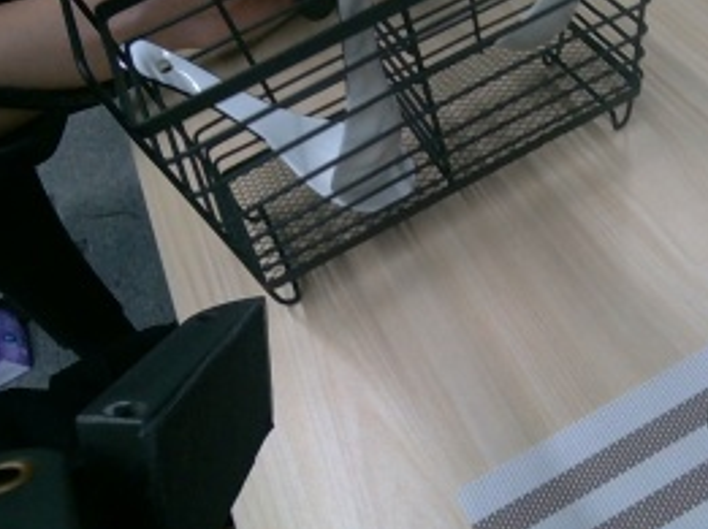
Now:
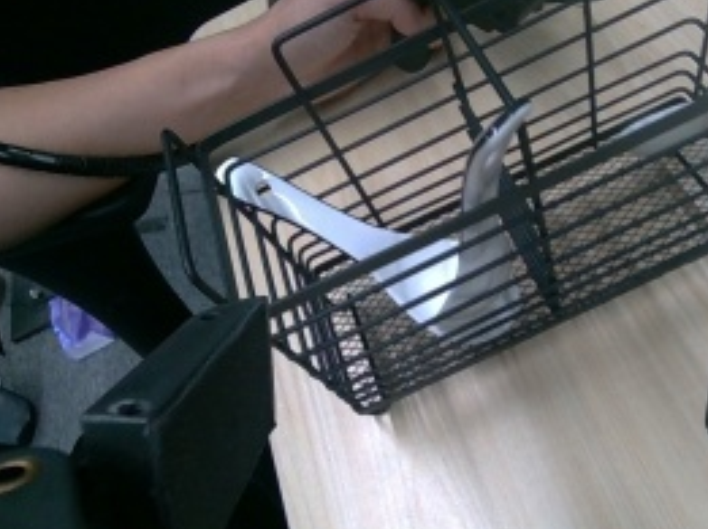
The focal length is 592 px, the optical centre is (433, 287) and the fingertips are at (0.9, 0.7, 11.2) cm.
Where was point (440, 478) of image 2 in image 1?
[352, 351]
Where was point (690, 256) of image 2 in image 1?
[561, 130]
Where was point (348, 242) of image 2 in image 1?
[247, 116]
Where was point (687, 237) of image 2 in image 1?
[560, 118]
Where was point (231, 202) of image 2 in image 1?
[133, 73]
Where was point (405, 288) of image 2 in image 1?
[304, 158]
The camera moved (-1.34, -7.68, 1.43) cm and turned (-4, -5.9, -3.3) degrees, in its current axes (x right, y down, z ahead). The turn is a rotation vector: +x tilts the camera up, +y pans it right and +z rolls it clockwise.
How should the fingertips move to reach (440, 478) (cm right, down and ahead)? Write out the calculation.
In image 1: (352, 351)
Lens distortion: small
Corrected for the turn = (352, 351) rotated by (4, 5.9, 3.3) degrees = (411, 306)
Shift in y = 306 − 478 = -172 px
Pixels from centre = 306 − 287 = 19 px
Depth = (focal length × move down − pixels from centre × move ahead) ÷ shift = (592 × (-7.68) − 19 × 1.43) ÷ (-172) = (-4546.56 − 27.17) ÷ (-172) = -4573.73 ÷ (-172) = 26.6 cm
Right of the camera = (x − centre x) × depth ÷ focal length = (440 − 433) × 26.6 ÷ 592 = 0.3 cm
Down from the camera = (y − centre y) × depth ÷ focal length = (478 − 287) × 26.6 ÷ 592 = 8.6 cm
From the fingertips = (right, down, depth) − fingertips = (0.3, 8.6, 26.6) − (0.9, 0.7, 11.2) = (-0.6, 7.9, 15.4) cm
Between the fingers? no
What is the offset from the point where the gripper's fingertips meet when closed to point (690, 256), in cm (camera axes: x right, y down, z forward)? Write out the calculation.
In image 1: (561, 130)
Lens distortion: small
Corrected for the turn = (561, 130) rotated by (4, 5.9, 3.3) degrees = (641, 89)
Shift in y = 89 − 256 = -167 px
Pixels from centre = 89 − 287 = -198 px
Depth = (focal length × move down − pixels from centre × move ahead) ÷ shift = (592 × (-7.68) − (-198) × 1.43) ÷ (-167) = (-4546.56 − (-283.14)) ÷ (-167) = -4263.42 ÷ (-167) = 25.5 cm
Right of the camera = (x − centre x) × depth ÷ focal length = (690 − 433) × 25.5 ÷ 592 = 11.1 cm
Down from the camera = (y − centre y) × depth ÷ focal length = (256 − 287) × 25.5 ÷ 592 = -1.3 cm
From the fingertips = (right, down, depth) − fingertips = (11.1, -1.3, 25.5) − (0.9, 0.7, 11.2) = (10.2, -2.0, 14.3) cm
Between the fingers? no
